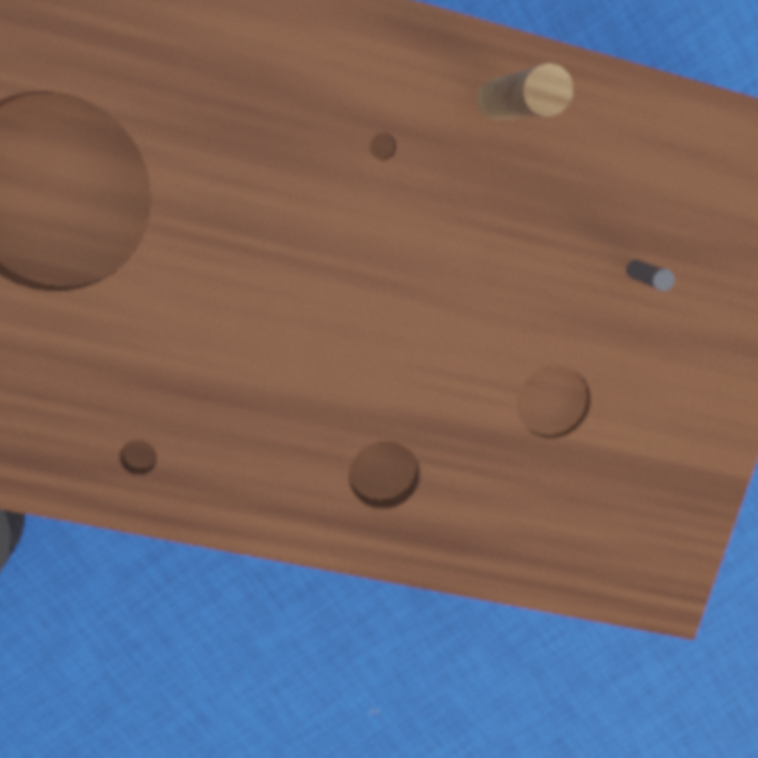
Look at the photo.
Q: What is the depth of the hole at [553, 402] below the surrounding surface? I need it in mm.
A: 3
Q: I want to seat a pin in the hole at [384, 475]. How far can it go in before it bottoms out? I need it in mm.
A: 6
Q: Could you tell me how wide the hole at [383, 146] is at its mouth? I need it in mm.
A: 6
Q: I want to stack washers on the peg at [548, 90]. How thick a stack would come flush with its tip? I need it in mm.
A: 41
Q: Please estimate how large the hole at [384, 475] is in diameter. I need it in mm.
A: 17
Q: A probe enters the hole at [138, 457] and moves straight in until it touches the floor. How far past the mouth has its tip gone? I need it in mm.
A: 5
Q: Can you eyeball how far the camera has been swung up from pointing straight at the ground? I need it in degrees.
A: 16
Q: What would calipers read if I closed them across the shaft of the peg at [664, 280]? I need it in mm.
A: 5
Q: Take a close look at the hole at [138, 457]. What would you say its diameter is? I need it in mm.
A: 9
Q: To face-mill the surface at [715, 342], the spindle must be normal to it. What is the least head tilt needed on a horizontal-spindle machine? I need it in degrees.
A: 90
